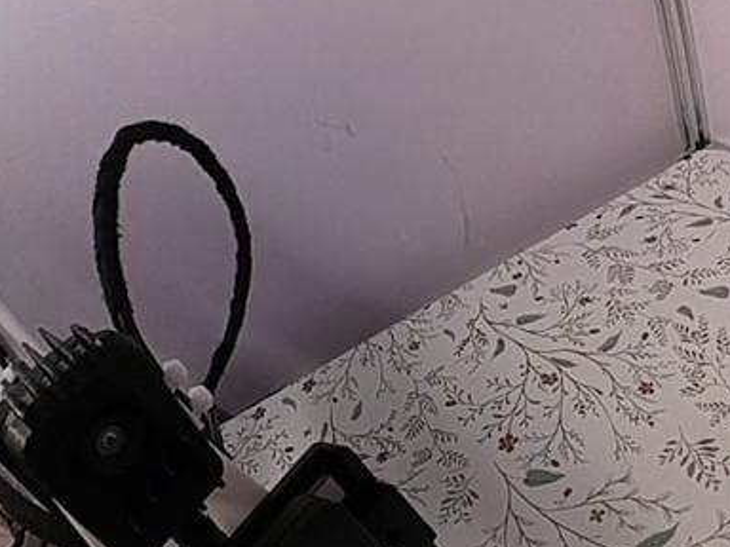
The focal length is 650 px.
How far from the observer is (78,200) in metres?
0.623

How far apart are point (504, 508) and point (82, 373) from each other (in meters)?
0.417

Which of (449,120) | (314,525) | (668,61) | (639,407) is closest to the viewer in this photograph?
(314,525)

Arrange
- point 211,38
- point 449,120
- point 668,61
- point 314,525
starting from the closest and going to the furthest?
point 314,525, point 211,38, point 449,120, point 668,61

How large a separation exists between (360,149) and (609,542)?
0.467 meters

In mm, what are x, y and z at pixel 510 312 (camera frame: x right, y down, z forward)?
(149, 40, 653)

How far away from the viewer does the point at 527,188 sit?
0.774 metres

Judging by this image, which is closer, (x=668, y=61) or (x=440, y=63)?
(x=440, y=63)

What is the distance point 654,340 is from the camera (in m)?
0.536

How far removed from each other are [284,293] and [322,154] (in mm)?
163

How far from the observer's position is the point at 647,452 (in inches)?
17.66

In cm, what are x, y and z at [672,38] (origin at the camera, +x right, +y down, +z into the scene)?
(38.4, -30.8, 72.9)

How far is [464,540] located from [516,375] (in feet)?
0.568

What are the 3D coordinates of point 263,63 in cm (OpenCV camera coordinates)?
(-10.5, -21.0, 62.5)

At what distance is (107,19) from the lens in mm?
562

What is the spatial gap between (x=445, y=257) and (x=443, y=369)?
192mm

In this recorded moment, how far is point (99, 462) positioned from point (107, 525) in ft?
0.050

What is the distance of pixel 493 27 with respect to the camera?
676mm

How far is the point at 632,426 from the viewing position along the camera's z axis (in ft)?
1.559

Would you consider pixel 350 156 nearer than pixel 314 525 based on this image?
No

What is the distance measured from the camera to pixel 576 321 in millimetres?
598

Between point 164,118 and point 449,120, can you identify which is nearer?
point 164,118

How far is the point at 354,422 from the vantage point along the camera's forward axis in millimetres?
617
